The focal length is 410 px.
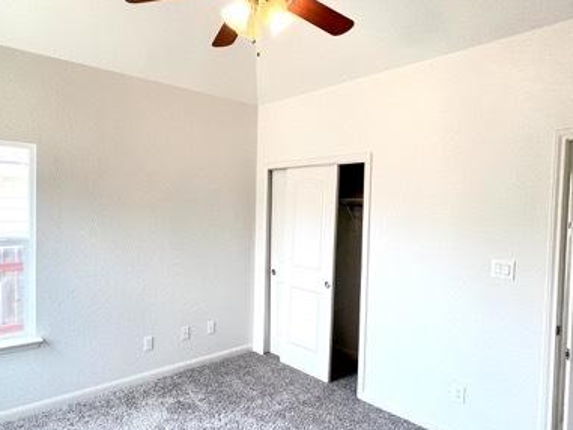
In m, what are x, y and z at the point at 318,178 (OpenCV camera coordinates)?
(0.25, -0.33, 3.78)

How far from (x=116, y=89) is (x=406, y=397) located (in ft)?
10.5

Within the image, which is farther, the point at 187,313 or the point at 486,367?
the point at 187,313

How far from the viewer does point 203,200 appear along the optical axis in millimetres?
3725

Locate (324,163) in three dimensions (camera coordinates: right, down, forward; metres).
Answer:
(0.29, -0.45, 3.67)

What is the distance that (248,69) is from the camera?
3.69m

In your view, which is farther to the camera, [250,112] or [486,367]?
[250,112]

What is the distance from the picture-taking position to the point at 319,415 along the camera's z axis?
3.05 meters

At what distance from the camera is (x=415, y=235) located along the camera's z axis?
3.11 meters

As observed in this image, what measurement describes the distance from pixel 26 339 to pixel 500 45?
11.9 ft

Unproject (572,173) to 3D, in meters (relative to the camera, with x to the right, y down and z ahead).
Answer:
(1.55, -0.22, 2.58)

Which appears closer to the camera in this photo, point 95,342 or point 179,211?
point 95,342

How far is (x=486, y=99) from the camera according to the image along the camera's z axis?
2.79 m

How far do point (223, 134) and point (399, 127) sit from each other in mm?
1583

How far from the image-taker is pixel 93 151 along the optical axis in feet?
9.59

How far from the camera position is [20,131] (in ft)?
8.31

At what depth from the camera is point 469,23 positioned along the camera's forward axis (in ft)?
8.81

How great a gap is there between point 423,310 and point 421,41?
1.83m

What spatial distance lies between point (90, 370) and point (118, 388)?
0.30 meters

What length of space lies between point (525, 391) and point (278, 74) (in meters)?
2.90

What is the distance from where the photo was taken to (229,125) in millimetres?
3928
